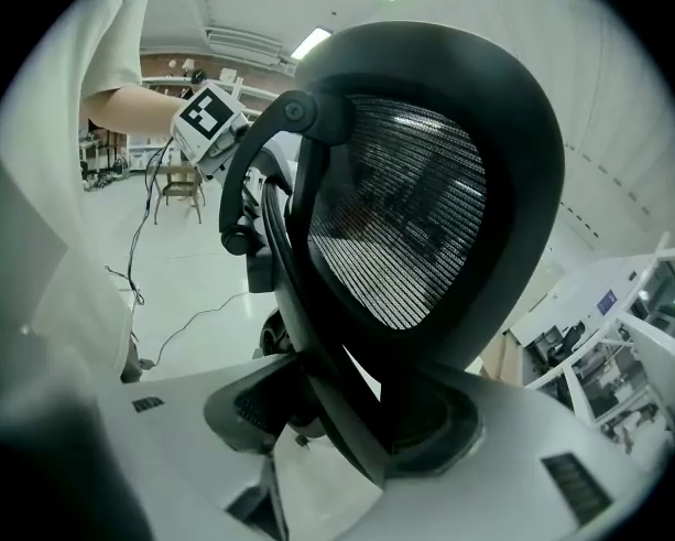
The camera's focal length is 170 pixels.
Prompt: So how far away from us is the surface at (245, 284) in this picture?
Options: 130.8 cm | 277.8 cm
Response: 130.8 cm

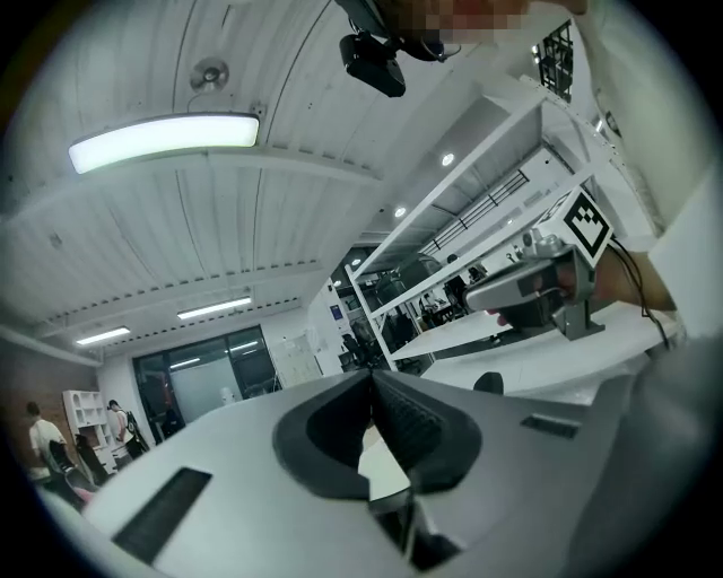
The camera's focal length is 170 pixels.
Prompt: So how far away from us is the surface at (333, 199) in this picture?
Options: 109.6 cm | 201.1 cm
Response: 201.1 cm

